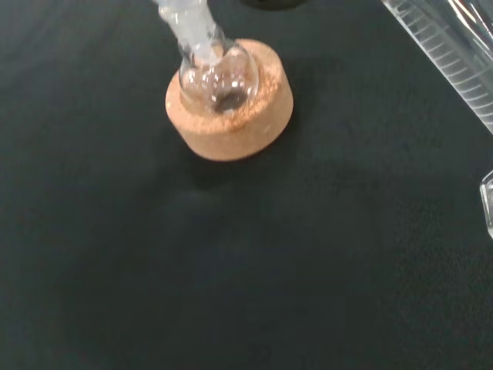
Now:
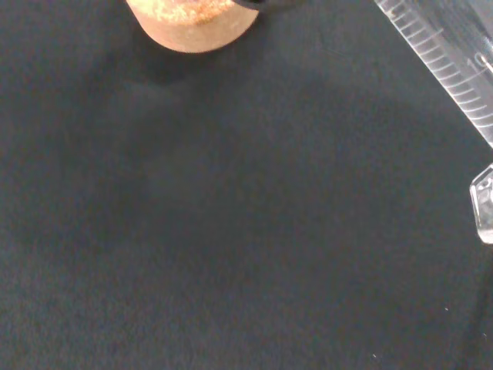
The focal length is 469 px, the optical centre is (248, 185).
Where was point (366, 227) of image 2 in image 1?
[420, 302]
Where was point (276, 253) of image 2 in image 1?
[326, 339]
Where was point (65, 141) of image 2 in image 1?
[120, 250]
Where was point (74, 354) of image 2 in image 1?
out of view
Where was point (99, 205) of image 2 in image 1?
[148, 306]
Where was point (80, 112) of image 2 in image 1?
[134, 223]
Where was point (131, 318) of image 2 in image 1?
out of view
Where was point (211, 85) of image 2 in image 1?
[250, 184]
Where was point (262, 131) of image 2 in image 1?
[300, 218]
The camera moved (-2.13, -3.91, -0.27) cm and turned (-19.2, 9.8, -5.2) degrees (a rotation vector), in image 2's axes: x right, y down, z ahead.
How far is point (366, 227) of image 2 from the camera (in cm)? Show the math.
Same point in image 1: (420, 302)
Lens distortion: small
With the camera's turn undone = (420, 302) rotated by (19.2, -9.8, 5.2) degrees = (326, 151)
Disparity in y = 151 - 227 = -76 px
Pixels from centre = 151 - 185 = -34 px
Depth = (focal length × move down - pixels from centre × move ahead) / disparity = (469 × (-3.91) - (-34) × (-0.27)) / (-76) = (-1833.79 - 9.18) / (-76) = -1842.97 / (-76) = 24.2 cm
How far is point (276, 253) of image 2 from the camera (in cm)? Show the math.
Same point in image 1: (326, 339)
Lens distortion: small
With the camera's turn undone = (326, 339) rotated by (19.2, -9.8, 5.2) degrees = (236, 178)
Disparity in y = 178 - 253 = -75 px
Pixels from centre = 178 - 185 = -7 px
Depth = (focal length × move down - pixels from centre × move ahead) / disparity = (469 × (-3.91) - (-7) × (-0.27)) / (-75) = (-1833.79 - 1.89) / (-75) = -1835.68 / (-75) = 24.5 cm
